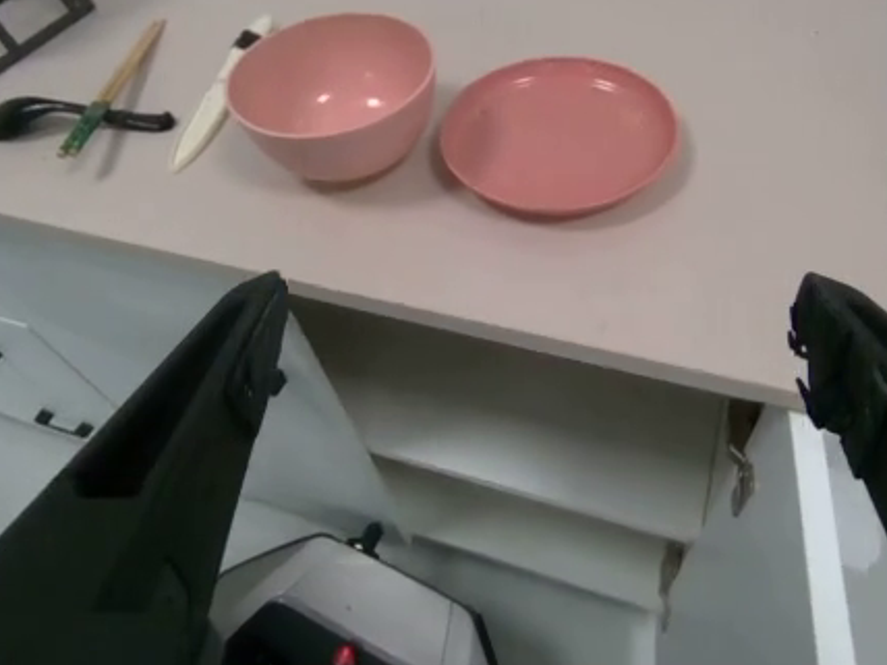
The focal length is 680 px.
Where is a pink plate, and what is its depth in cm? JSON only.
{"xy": [560, 127], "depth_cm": 50.0}
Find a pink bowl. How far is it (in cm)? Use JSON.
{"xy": [330, 83], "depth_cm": 51.5}
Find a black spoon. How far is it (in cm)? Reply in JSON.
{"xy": [13, 114], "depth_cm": 54.7}
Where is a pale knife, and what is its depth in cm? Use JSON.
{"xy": [202, 127], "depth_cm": 53.4}
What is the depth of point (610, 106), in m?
0.503
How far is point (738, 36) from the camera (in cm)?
54.3
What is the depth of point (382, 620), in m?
0.859
